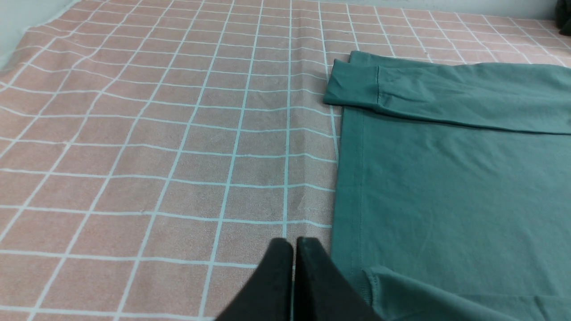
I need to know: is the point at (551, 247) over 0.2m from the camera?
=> yes
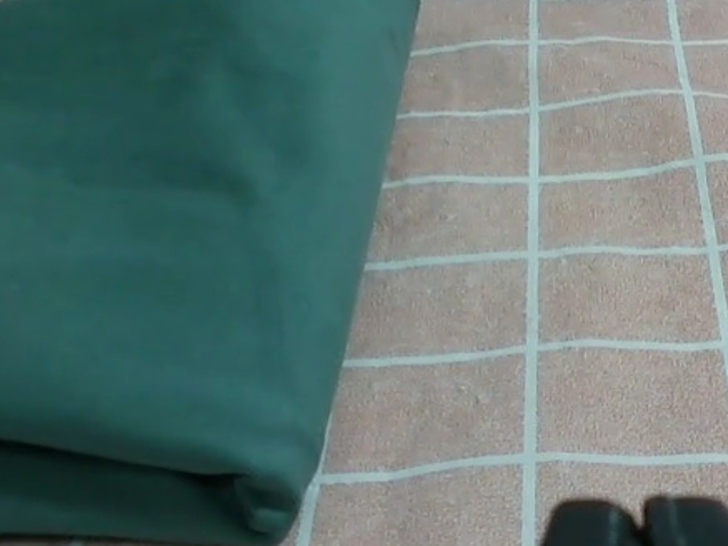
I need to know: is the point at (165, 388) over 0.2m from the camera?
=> yes
